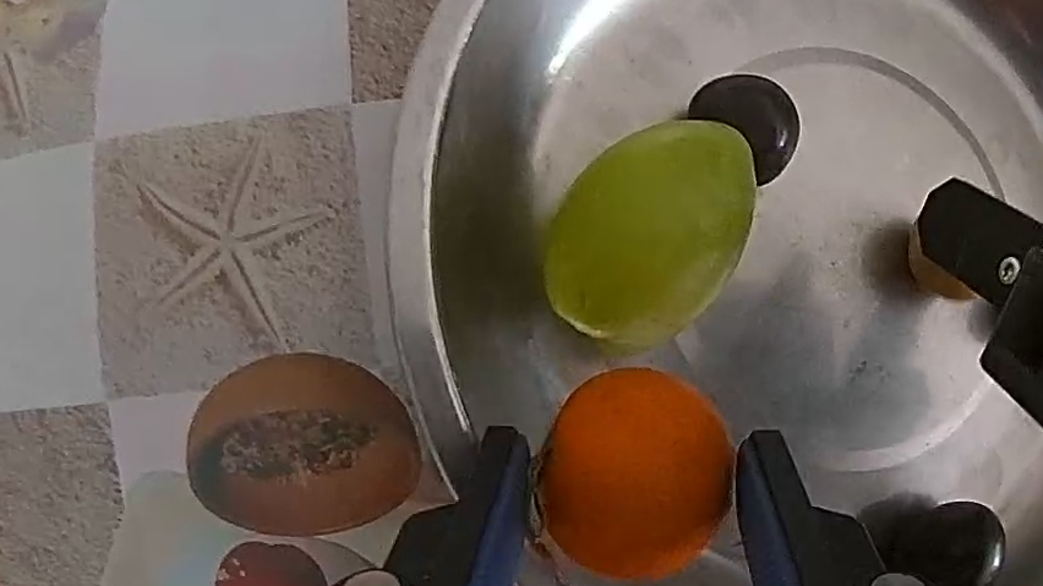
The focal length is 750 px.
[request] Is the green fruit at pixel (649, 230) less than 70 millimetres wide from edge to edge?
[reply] yes
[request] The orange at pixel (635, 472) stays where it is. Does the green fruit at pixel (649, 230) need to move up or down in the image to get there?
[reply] down
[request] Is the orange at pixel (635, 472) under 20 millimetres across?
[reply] no
